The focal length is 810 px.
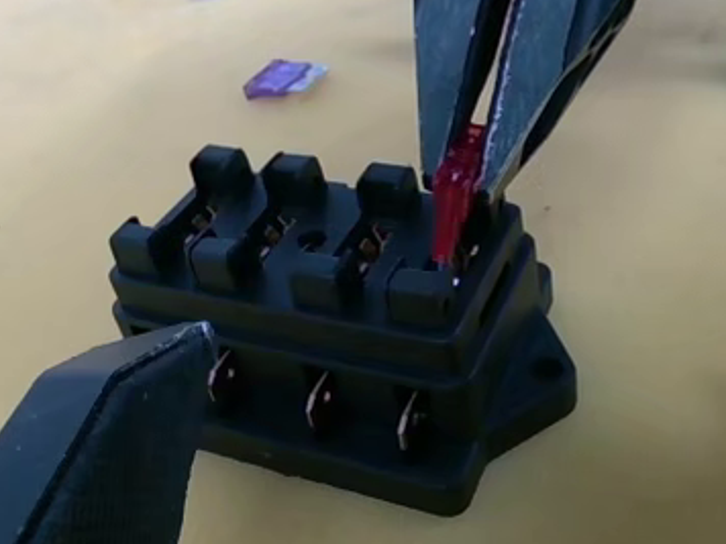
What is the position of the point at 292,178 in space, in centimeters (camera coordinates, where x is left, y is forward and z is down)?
(1.2, 13.5, -1.6)

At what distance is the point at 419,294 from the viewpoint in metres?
0.110

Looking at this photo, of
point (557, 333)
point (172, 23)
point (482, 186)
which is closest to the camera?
point (482, 186)

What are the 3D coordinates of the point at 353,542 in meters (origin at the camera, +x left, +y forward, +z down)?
(0.002, 0.118, 0.040)

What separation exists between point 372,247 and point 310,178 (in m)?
0.017

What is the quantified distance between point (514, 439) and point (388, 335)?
1.14 inches

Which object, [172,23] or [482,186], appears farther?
[172,23]

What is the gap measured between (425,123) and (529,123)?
0.016m

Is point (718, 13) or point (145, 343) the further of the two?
point (718, 13)

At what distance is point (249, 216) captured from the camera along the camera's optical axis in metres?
0.134

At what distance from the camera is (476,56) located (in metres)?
0.113

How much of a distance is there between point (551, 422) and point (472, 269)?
3.0 centimetres

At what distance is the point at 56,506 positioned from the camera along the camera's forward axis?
0.208 feet

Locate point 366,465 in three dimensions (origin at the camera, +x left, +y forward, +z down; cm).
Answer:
(0.0, 12.1, 2.9)

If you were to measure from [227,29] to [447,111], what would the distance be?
0.184 metres

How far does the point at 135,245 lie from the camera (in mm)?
132

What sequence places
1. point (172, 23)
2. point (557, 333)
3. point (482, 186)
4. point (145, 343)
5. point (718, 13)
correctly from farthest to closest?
point (172, 23)
point (718, 13)
point (557, 333)
point (482, 186)
point (145, 343)

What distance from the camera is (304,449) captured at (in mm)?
126

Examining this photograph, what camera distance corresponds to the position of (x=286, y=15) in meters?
0.279

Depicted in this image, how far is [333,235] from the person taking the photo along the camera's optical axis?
0.425 ft

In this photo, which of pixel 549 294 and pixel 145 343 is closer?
pixel 145 343

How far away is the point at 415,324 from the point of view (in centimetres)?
11.4

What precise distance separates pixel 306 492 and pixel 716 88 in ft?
0.483
